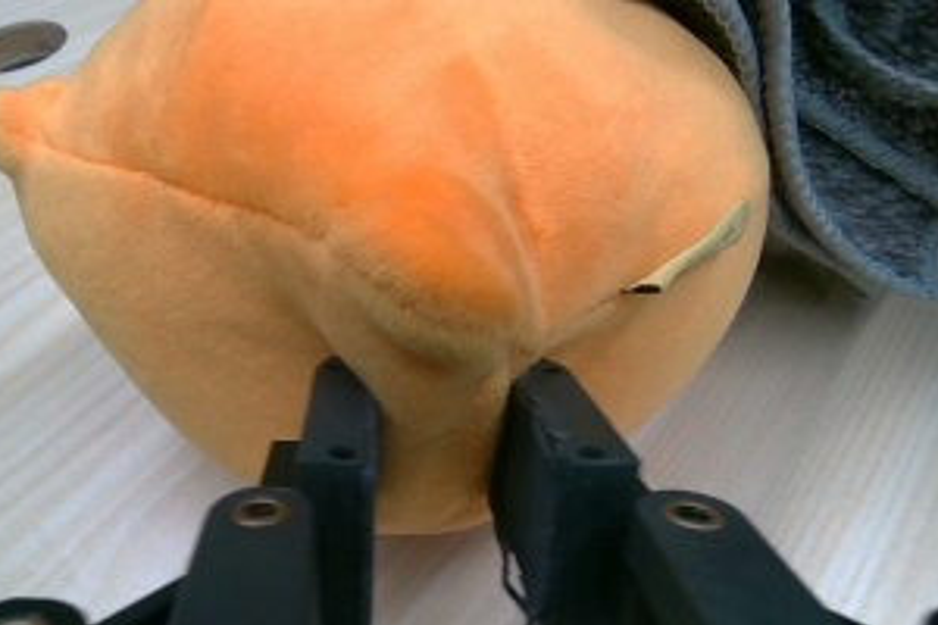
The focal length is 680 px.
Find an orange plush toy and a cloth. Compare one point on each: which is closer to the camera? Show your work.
Orange plush toy: at (429, 189), depth ≈ 8.1 cm
Cloth: at (911, 76), depth ≈ 14.3 cm
Compare the depths: 8.1 < 14.3
Closer to the camera: orange plush toy
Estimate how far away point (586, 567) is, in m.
0.08
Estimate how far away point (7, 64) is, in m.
0.33
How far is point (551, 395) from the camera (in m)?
0.09
